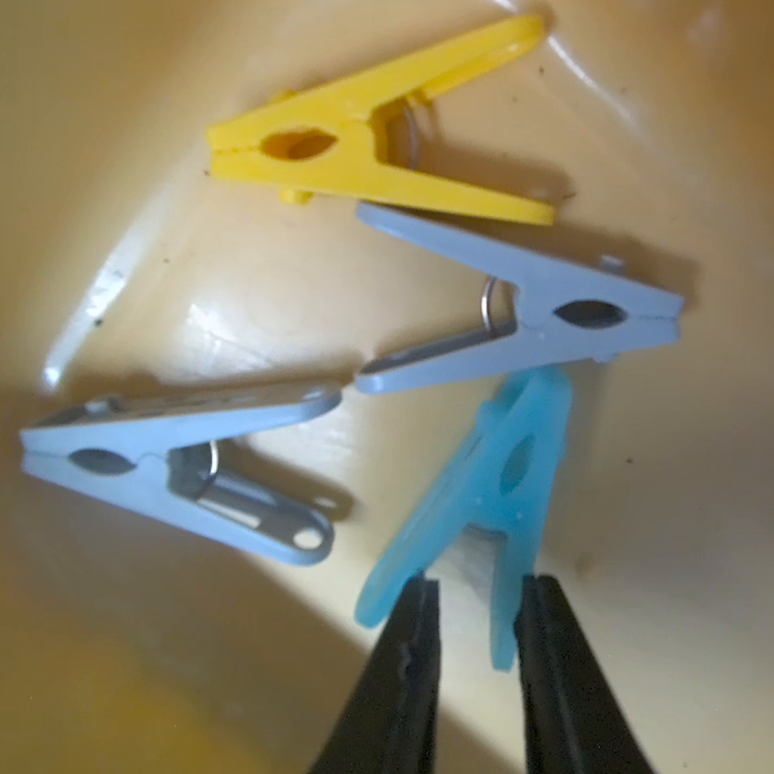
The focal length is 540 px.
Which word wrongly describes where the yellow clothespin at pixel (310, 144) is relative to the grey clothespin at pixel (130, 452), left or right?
left

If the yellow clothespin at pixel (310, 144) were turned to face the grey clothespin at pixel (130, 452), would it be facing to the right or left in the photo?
left

